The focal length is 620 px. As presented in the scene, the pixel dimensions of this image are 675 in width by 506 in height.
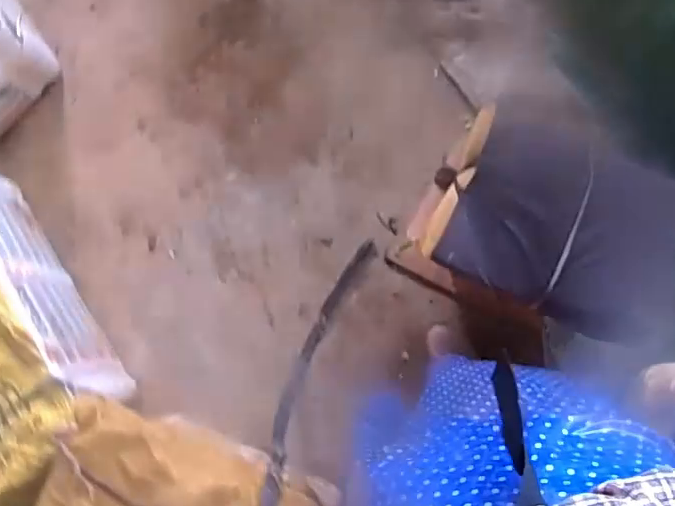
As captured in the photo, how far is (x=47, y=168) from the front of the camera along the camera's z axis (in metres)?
1.353

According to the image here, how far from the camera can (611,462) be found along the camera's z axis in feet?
1.314

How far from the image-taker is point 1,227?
3.535ft

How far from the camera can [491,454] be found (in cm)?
44.5

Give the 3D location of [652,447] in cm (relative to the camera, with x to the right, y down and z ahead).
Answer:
(24.0, 16.2, 41.9)

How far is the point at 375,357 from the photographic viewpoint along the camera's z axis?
3.996ft

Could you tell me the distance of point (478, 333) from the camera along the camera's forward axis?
1.193 m

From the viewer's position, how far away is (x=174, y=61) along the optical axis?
1.303 m

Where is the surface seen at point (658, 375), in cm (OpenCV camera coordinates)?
(29.9, 12.7, 52.2)

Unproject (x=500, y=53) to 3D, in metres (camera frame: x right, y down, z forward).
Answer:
(0.346, -0.417, 1.218)

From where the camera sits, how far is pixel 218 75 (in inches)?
50.92

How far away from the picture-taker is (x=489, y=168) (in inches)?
38.01
